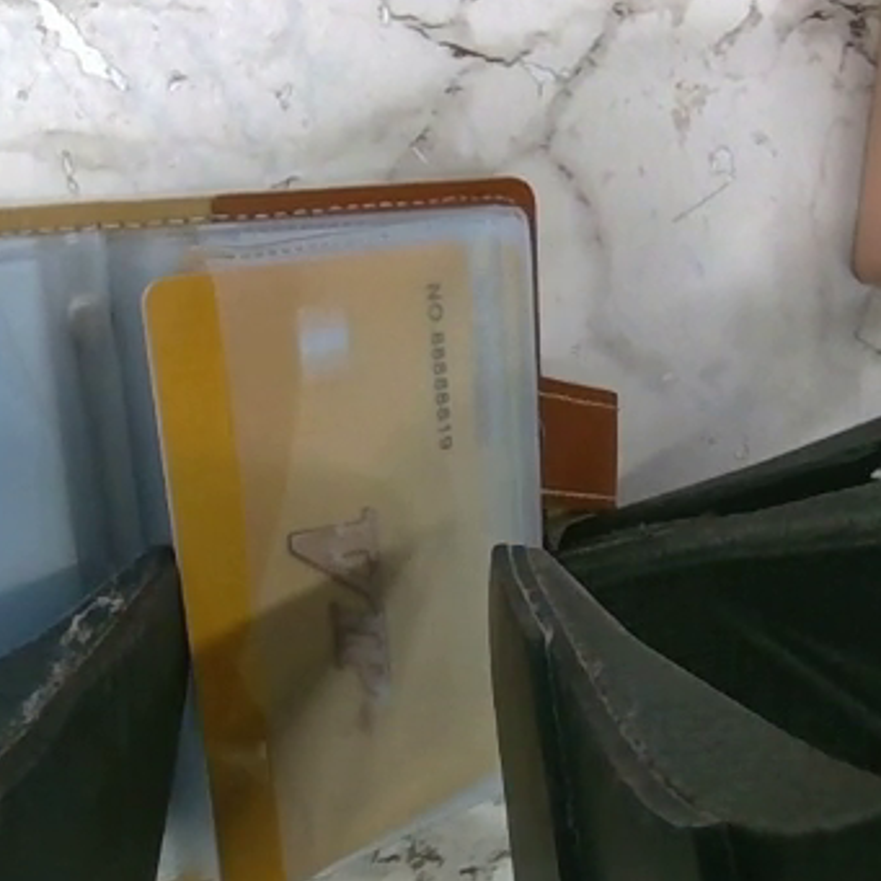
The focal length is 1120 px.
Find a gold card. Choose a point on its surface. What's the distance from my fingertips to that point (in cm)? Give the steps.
Where the fingertips would meet: at (346, 571), depth ~ 14.9 cm
Gold card: at (311, 352), depth ~ 14.9 cm
Forward = object depth - fingertip depth = 14.9 - 14.9 = 0.0 cm
Right of the fingertips ~ -0.5 cm
Down from the fingertips ~ -2.9 cm
Total distance = sqrt(forward**2 + right**2 + down**2) = sqrt(0.0**2 + (-0.5)**2 + (-2.9)**2) = 2.9 cm
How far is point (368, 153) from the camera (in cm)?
17.4
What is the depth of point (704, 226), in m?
0.22
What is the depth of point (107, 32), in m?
0.15
